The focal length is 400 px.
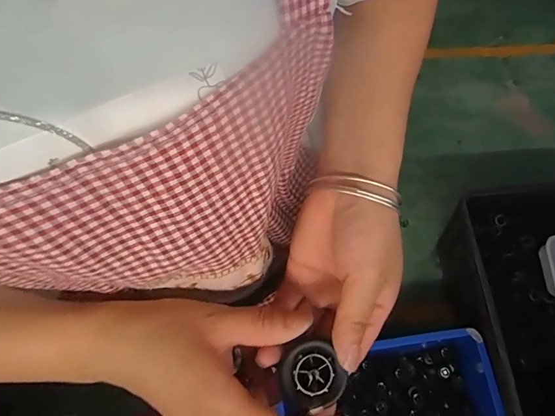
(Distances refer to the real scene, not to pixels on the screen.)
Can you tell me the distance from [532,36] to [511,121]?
0.639m

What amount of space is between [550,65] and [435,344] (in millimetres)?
1270

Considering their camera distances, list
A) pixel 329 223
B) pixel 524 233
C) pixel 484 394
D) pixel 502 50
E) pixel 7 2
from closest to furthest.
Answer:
pixel 7 2
pixel 329 223
pixel 484 394
pixel 524 233
pixel 502 50

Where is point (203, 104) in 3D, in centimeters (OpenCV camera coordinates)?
(-2.6, -3.8, 14.8)

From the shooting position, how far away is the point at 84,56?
0.448 feet

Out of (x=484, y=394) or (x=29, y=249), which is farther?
(x=484, y=394)

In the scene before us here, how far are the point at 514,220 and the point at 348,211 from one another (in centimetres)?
105.8

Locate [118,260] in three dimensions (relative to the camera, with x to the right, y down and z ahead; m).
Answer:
(-0.068, 0.022, 0.192)

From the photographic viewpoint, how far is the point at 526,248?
1057 mm

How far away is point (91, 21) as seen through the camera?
0.133 m

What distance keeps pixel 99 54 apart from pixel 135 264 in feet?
0.318

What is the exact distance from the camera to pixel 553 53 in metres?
1.480

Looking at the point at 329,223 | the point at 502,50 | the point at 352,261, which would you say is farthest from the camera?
the point at 502,50

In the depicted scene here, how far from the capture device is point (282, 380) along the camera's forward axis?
0.245 m

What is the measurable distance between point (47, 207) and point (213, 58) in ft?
0.263

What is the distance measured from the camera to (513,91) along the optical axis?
1486mm

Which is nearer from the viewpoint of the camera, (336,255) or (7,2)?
(7,2)

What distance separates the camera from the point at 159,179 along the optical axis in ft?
0.548

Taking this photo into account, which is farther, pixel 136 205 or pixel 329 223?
pixel 329 223

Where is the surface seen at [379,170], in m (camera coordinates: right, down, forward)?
(0.066, -0.024, 0.245)

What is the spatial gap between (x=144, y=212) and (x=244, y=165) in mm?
45

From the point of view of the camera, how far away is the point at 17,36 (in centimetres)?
13.1

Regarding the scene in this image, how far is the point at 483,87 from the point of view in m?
1.583
